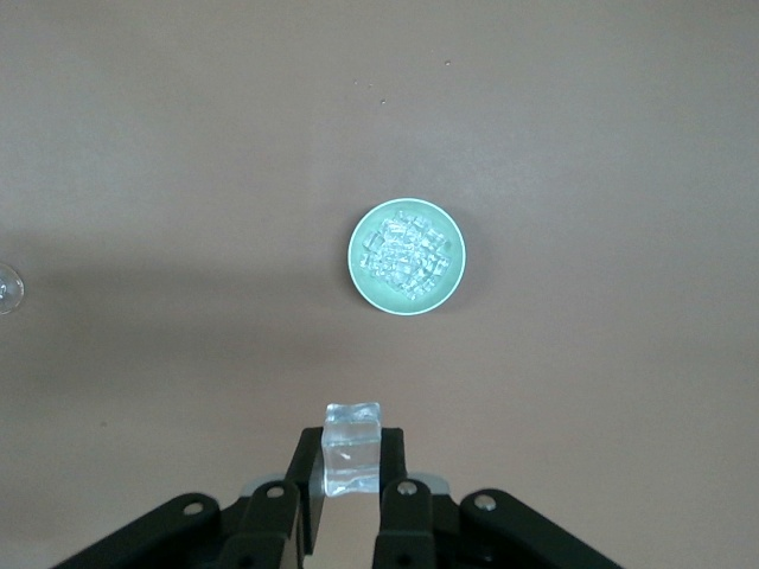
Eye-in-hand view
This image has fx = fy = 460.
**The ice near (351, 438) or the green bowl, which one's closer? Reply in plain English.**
The ice.

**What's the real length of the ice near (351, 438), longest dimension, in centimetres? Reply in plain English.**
Estimated 2.7 centimetres.

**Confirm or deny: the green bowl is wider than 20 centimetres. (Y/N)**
N

